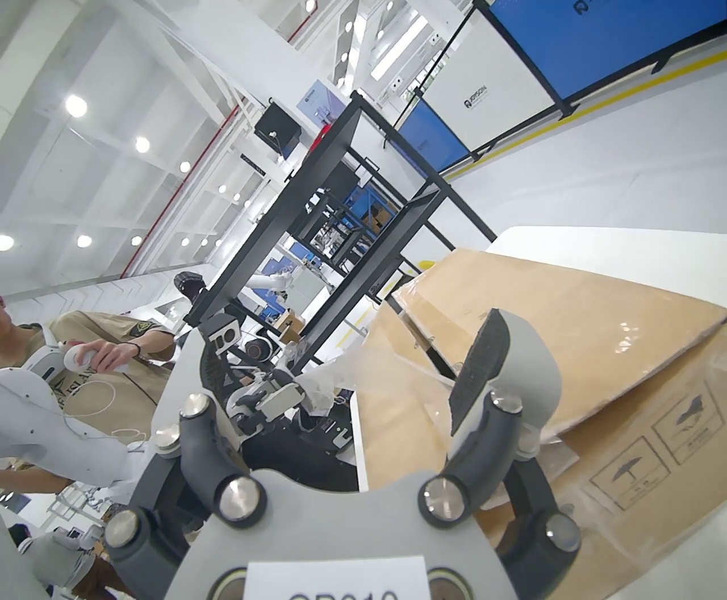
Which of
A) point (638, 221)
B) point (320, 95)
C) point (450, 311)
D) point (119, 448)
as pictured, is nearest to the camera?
point (450, 311)

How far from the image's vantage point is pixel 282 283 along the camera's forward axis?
1.611 m

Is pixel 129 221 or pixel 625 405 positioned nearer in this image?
pixel 625 405

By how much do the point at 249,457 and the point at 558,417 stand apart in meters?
0.830

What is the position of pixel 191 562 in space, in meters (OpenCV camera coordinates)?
(-0.030, 0.048, 0.047)

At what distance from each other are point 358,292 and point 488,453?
2.402 ft

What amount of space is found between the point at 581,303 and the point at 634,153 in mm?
1832

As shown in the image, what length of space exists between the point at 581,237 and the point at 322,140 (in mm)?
636

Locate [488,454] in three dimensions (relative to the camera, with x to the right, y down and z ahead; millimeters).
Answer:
(32, 37, 64)

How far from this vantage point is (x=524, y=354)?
0.258ft

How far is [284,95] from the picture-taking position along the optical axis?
3.414 m

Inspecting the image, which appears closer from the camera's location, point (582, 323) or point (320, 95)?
point (582, 323)

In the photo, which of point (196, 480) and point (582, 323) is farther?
point (582, 323)

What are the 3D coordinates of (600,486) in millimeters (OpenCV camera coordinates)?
(118, 90, 122)

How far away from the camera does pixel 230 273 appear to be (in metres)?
0.764

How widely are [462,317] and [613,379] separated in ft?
0.454

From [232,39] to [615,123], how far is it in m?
4.088

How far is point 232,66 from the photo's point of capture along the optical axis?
3241 millimetres

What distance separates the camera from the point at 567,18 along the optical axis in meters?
1.566

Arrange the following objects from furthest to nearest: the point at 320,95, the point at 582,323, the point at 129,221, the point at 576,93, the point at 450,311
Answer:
the point at 129,221 > the point at 320,95 > the point at 576,93 > the point at 450,311 > the point at 582,323

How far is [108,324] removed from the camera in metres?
0.821

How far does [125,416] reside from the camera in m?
0.696

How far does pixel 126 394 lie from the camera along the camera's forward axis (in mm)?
729
